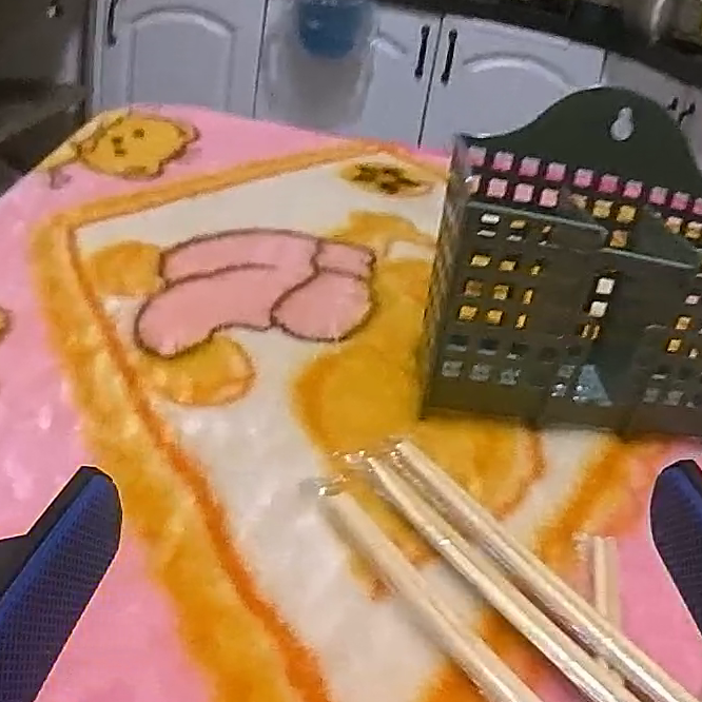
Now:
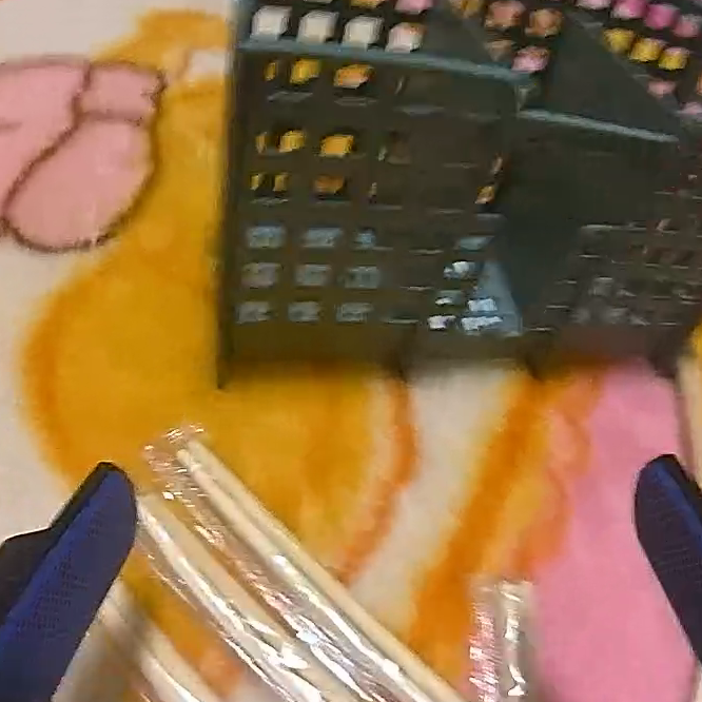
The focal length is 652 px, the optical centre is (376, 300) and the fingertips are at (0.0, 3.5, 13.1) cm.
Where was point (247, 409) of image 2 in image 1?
[438, 432]
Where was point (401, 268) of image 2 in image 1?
[539, 348]
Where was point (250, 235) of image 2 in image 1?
[453, 317]
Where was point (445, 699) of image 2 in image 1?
[560, 585]
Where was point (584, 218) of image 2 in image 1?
[647, 320]
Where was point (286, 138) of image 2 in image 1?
[477, 259]
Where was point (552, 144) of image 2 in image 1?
[625, 270]
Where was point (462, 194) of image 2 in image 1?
[572, 299]
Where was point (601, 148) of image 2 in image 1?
[654, 273]
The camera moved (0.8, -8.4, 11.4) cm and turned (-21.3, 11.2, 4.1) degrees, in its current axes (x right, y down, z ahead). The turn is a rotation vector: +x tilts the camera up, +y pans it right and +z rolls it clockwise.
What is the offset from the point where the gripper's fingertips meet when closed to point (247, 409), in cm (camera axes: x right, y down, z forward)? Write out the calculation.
Match in image 1: (438, 432)
Lens distortion: small
Without the rotation = (438, 432) rotated by (21.3, -11.2, -4.1) degrees = (309, 186)
Shift in y = 186 - 409 = -223 px
Pixels from centre = 186 - 300 = -114 px
Depth = (focal length · move down - pixels from centre · move ahead) / shift = (652 · (-8.4) - (-114) · 11.4) / (-223) = (-5476.8 - (-1299.6)) / (-223) = -4177.2 / (-223) = 18.7 cm
Right of the camera = (x - centre x) · depth / focal length = (247 - 376) · 18.7 / 652 = -3.7 cm
Down from the camera = (y - centre y) · depth / focal length = (409 - 300) · 18.7 / 652 = 3.1 cm
From the fingertips = (right, down, depth) - fingertips = (-3.7, 3.1, 18.7) - (0.0, 3.5, 13.1) = (-3.7, -0.4, 5.6) cm
Would the fingertips close on that exact spot? no
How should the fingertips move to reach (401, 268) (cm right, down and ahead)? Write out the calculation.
Match in image 1: (539, 348)
Lens distortion: small
Without the rotation = (539, 348) rotated by (21.3, -11.2, -4.1) degrees = (405, 94)
Shift in y = 94 - 268 = -174 px
Pixels from centre = 94 - 300 = -206 px
Depth = (focal length · move down - pixels from centre · move ahead) / shift = (652 · (-8.4) - (-206) · 11.4) / (-174) = (-5476.8 - (-2348.4)) / (-174) = -3128.4 / (-174) = 18.0 cm
Right of the camera = (x - centre x) · depth / focal length = (401 - 376) · 18.0 / 652 = 0.7 cm
Down from the camera = (y - centre y) · depth / focal length = (268 - 300) · 18.0 / 652 = -0.9 cm
From the fingertips = (right, down, depth) - fingertips = (0.7, -0.9, 18.0) - (0.0, 3.5, 13.1) = (0.7, -4.4, 4.9) cm
Would the fingertips close on that exact spot? no
